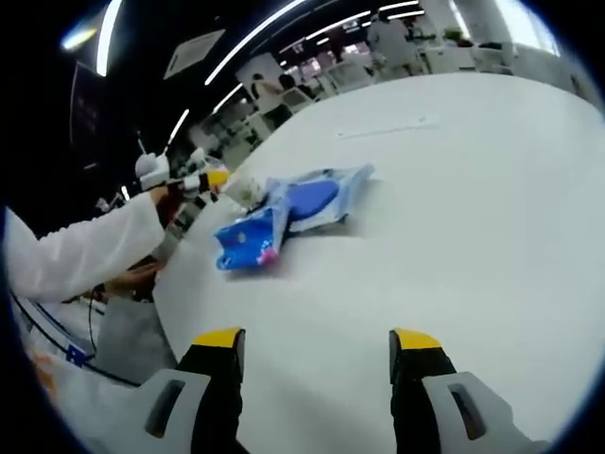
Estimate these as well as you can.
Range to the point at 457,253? The depth is 5.9 inches.
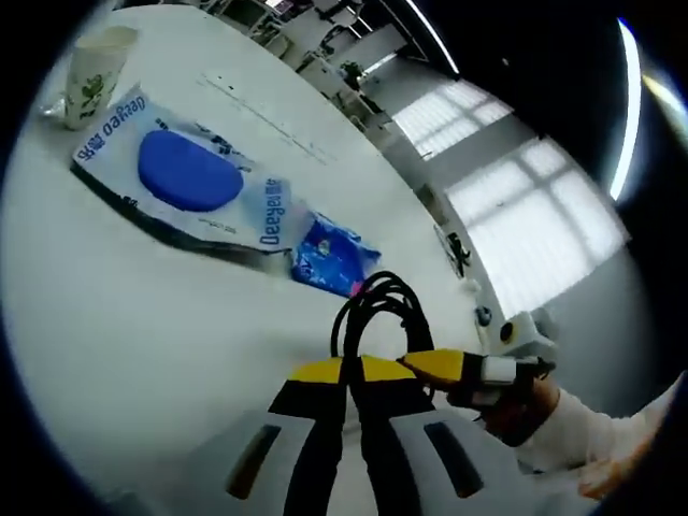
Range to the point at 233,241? The depth is 6.1 inches.
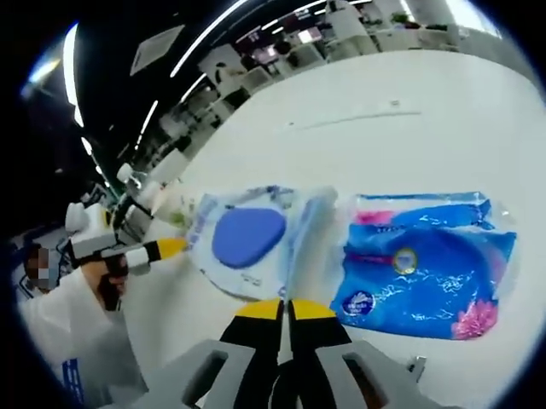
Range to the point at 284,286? The depth is 4.9 inches.
